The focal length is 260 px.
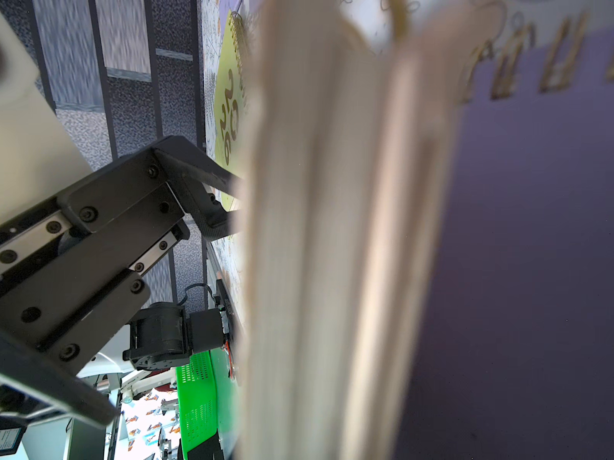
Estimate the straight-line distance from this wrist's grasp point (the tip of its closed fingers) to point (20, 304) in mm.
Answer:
116

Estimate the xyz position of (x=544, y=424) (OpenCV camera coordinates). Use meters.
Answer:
(0.059, 0.046, 0.069)

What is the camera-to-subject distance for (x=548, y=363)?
6.7 centimetres

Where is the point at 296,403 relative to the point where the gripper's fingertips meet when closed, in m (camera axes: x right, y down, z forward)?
(0.001, 0.016, 0.013)

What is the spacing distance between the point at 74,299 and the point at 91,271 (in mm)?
14

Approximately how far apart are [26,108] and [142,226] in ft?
0.224

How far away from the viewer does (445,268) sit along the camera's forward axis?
8.8 cm

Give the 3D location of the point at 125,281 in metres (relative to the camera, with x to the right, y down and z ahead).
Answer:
(-0.098, 0.026, 0.132)

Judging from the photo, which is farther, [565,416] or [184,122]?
[184,122]

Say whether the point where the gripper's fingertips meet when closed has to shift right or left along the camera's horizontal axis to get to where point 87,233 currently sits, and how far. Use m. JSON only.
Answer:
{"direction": "left", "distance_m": 0.106}

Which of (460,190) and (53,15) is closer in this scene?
(460,190)

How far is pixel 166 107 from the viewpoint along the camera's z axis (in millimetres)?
558

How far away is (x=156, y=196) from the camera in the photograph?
154 millimetres

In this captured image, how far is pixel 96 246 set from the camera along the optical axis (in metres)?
0.126

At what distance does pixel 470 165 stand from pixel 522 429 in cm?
6.9

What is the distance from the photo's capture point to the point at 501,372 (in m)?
0.076

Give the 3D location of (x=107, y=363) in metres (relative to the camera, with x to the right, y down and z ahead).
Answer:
(-0.265, 0.166, 0.322)

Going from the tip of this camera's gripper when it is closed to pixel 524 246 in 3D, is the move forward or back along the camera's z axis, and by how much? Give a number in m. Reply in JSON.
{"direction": "back", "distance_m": 0.025}

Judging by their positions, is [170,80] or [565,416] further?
[170,80]

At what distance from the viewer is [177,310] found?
0.406m

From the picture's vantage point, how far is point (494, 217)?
2.93 inches

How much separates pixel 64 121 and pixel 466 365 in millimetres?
714

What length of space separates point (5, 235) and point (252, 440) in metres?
0.142

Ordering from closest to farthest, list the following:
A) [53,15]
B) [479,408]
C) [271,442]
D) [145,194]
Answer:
[271,442] < [479,408] < [145,194] < [53,15]

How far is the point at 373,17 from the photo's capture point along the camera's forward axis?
10.5 cm

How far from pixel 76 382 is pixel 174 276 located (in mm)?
665

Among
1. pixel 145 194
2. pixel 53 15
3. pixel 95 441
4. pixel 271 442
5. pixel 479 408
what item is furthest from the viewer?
pixel 95 441
